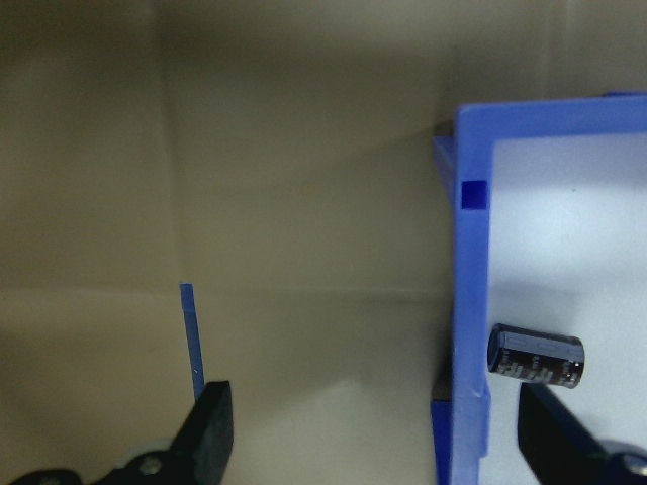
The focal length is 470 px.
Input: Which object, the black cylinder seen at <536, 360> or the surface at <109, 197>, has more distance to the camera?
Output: The surface at <109, 197> is further away.
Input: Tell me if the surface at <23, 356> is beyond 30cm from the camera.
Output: Yes.
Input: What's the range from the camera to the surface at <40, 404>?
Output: Around 40.2cm.
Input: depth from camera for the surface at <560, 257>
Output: 28.6cm, roughly.
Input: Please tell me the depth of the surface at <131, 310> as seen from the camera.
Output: The surface at <131, 310> sits about 35.8cm away.
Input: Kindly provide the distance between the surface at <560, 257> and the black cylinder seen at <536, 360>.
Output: About 6.5cm, straight-line.
